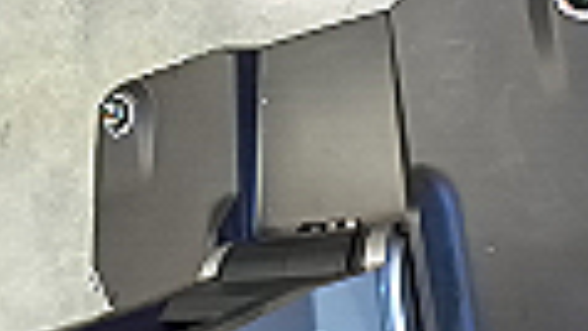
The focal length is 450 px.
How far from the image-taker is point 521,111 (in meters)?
0.380

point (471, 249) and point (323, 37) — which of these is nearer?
point (471, 249)

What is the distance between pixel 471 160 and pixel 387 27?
200 millimetres

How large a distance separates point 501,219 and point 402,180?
0.345 feet

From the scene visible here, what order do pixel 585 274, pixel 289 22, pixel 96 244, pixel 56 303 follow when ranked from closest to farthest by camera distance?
pixel 585 274 → pixel 96 244 → pixel 289 22 → pixel 56 303

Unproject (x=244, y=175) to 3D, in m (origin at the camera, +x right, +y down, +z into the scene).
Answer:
(-0.055, 0.012, 0.515)

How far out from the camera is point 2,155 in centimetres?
111.1

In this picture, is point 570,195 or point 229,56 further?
point 229,56

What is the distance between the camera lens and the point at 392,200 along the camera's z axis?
0.446 metres

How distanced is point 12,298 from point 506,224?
1089 millimetres

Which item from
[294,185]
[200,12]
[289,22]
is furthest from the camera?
[200,12]

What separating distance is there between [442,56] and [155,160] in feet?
1.182

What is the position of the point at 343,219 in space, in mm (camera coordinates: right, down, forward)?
(53, 57, 466)

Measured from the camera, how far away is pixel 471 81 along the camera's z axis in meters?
0.403

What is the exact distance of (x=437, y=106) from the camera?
16.26 inches

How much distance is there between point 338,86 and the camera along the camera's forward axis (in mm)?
518

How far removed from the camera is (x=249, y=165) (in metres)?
0.525

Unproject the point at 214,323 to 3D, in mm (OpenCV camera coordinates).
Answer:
(-36, 72, 206)

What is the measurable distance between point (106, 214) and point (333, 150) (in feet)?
1.012

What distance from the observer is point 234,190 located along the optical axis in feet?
1.665

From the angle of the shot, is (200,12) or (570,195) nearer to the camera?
(570,195)

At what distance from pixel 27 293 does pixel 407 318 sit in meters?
0.996

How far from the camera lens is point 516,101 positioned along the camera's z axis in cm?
38.3
